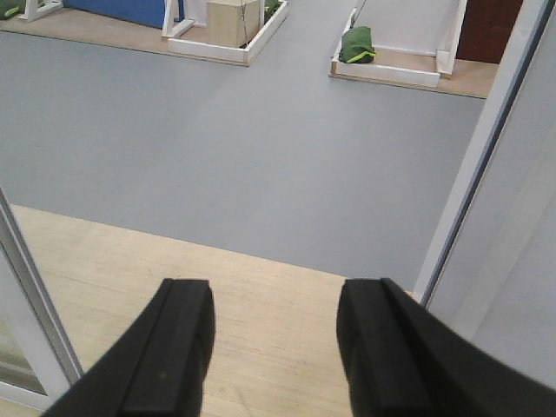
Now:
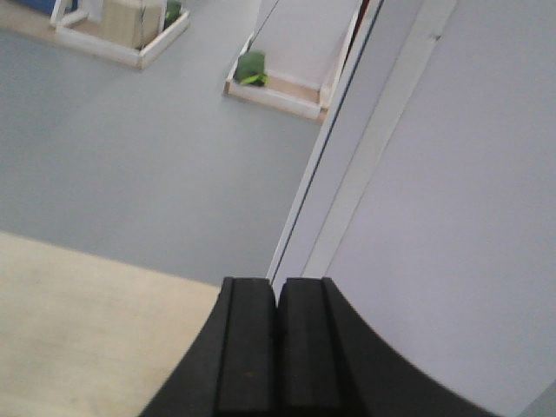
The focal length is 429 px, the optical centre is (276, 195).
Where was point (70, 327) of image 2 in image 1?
hidden
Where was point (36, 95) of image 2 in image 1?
[159, 103]
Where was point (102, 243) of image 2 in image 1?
[232, 241]
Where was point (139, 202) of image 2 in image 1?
[261, 197]
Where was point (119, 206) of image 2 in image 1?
[243, 203]
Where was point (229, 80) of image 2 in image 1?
[335, 60]
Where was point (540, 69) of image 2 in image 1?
out of view
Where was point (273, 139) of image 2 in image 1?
[390, 114]
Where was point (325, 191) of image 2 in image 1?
[500, 199]
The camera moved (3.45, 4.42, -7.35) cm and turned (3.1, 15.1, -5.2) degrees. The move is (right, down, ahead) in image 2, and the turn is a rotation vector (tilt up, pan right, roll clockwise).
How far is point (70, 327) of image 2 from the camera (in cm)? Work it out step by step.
In image 1: hidden, so can't triangulate
Depth ~ 116.6 cm
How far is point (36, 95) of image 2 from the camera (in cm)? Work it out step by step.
In image 1: (159, 103)
Lens distortion: small
With the camera's turn undone = (159, 103) rotated by (-3.1, -15.1, 5.2) degrees = (36, 101)
Disparity in y = 101 - 95 = 6 px, too small to triangulate
Depth ~ 201.7 cm
